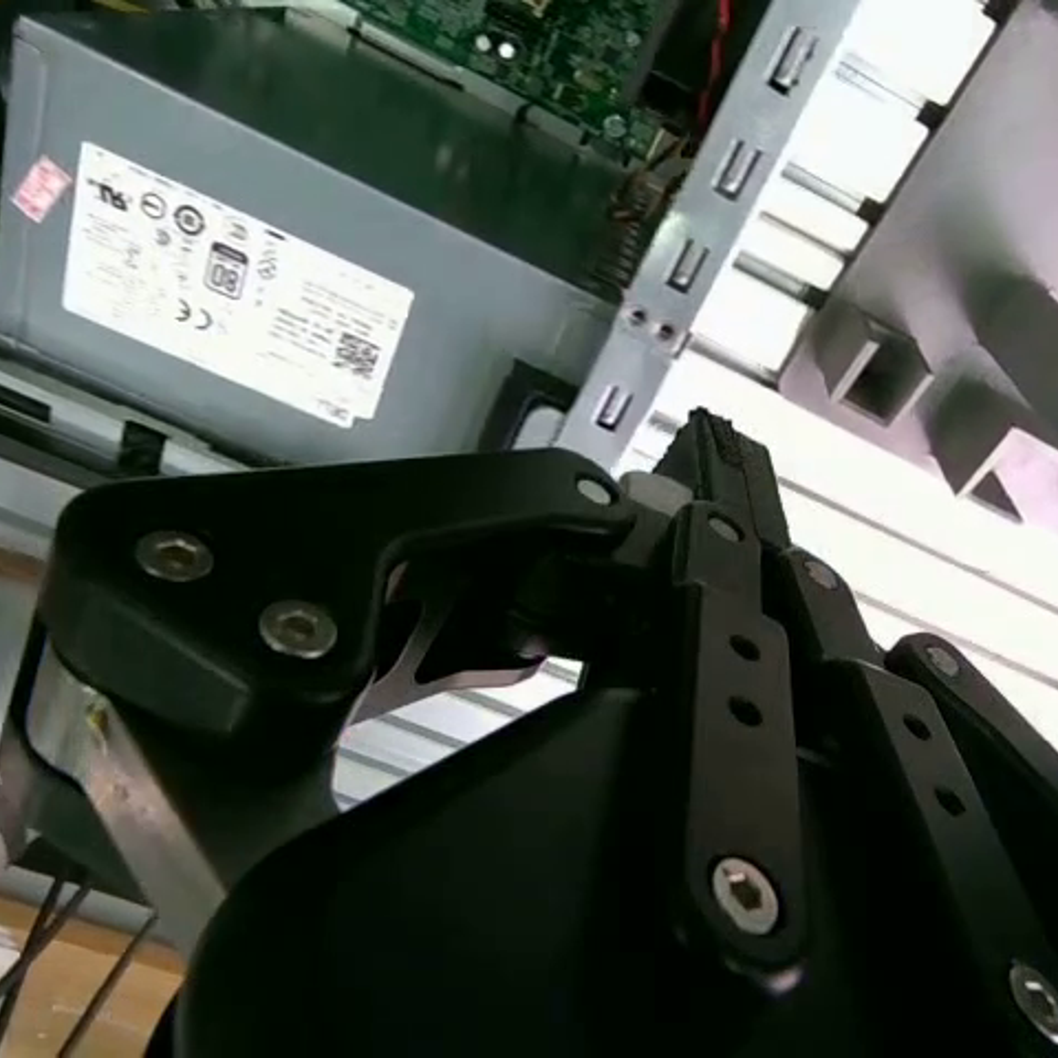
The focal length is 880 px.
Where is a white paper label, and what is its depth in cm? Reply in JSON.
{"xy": [181, 274], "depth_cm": 20.6}
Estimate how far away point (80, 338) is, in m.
0.215
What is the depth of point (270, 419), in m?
0.225
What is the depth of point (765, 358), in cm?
37.5
